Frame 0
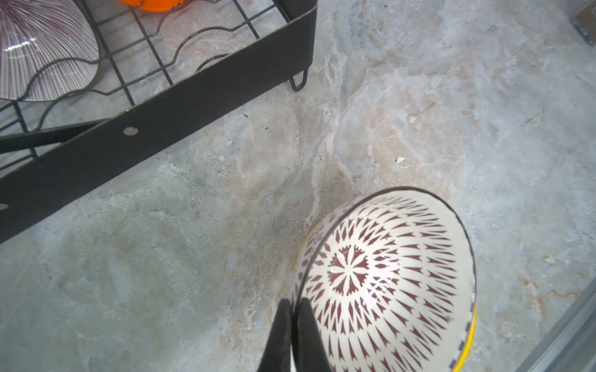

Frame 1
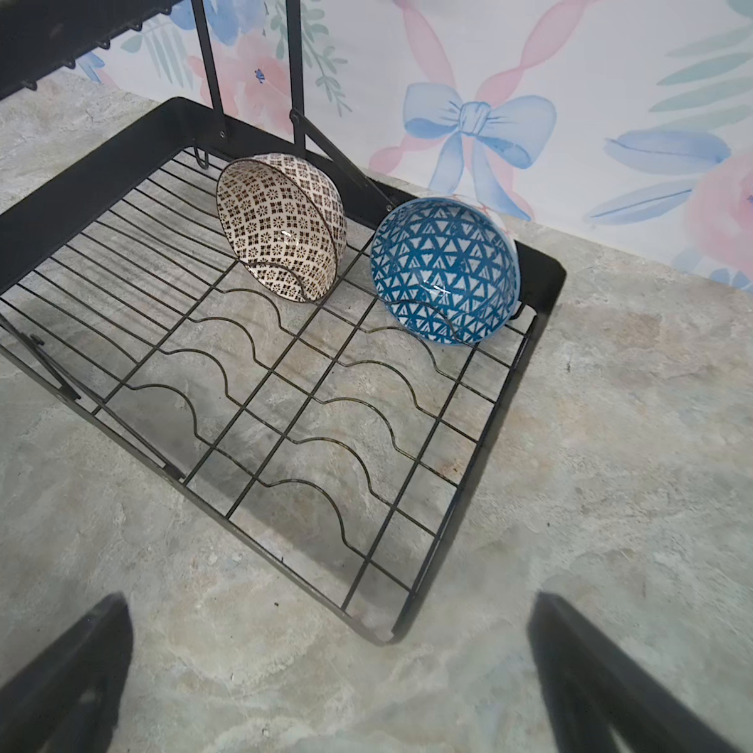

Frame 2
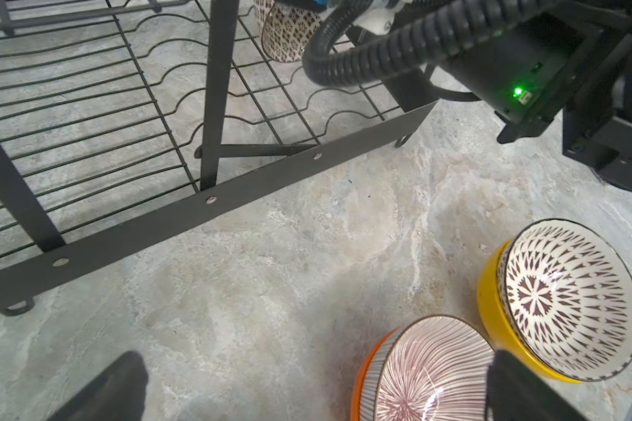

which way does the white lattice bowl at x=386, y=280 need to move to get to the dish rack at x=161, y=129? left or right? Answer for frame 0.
left

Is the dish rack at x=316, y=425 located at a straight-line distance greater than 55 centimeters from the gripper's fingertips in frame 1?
no

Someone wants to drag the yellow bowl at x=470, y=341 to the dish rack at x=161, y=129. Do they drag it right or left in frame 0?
left

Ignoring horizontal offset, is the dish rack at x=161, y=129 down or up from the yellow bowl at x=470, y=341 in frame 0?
up

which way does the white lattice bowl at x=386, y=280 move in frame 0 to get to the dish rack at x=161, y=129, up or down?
up

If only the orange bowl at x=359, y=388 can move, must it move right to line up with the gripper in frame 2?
no

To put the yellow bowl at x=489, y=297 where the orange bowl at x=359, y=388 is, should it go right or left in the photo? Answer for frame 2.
left

